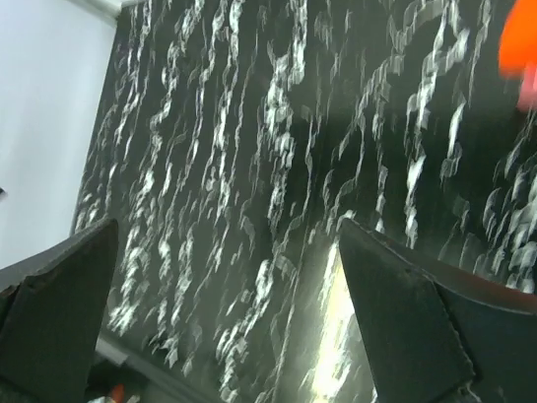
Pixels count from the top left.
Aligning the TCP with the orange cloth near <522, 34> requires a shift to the right.
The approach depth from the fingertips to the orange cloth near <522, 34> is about 8.6 inches.
